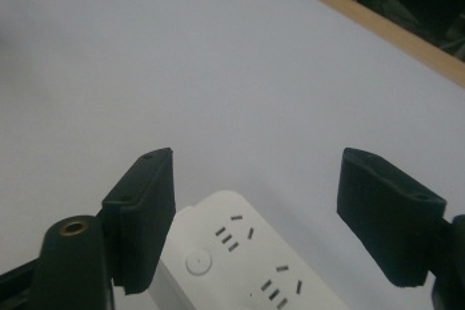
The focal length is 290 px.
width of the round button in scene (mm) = 14
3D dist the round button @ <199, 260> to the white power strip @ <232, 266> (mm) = 20
